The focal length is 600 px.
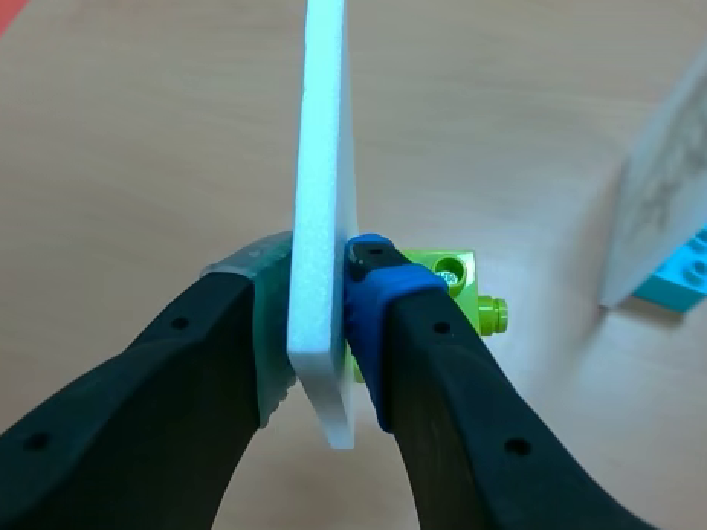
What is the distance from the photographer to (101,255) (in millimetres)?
265

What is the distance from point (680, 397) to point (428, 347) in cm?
20.1

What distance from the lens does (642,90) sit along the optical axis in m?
0.313

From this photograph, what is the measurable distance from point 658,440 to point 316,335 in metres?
0.198

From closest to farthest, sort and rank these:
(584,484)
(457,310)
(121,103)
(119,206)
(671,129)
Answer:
(584,484), (457,310), (671,129), (119,206), (121,103)

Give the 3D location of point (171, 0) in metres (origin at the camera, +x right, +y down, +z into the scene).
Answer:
(-0.104, -0.151, 0.340)

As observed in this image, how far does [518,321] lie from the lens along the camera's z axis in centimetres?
25.2

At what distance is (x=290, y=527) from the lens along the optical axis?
0.217 meters

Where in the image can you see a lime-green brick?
[461, 281]

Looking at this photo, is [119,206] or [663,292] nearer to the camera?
[663,292]

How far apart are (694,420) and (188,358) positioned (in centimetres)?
22.3

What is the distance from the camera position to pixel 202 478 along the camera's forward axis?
9.4 cm

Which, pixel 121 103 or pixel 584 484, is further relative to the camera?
pixel 121 103

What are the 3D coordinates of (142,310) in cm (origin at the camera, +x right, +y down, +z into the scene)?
(-8.8, 1.9, 25.4)

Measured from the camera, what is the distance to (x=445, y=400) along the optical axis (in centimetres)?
7.3

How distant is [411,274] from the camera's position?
0.337 feet

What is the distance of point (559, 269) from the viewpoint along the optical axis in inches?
10.37

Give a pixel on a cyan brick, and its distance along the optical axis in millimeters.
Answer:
(684, 278), 236 millimeters

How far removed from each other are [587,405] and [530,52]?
19.7 centimetres
